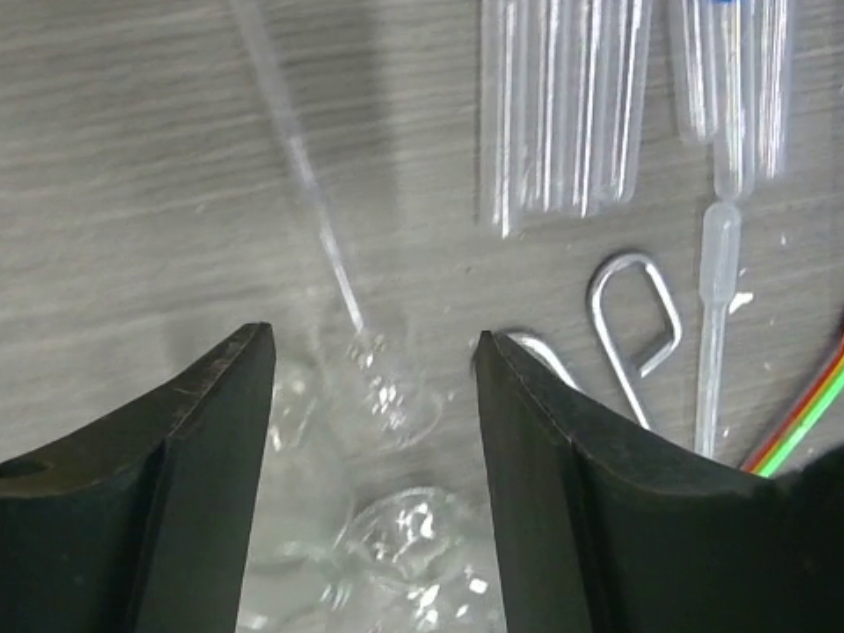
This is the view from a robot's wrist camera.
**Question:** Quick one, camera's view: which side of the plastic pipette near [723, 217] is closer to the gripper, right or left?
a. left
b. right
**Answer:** a. left

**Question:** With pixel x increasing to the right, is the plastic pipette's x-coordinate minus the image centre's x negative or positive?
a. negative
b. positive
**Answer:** b. positive

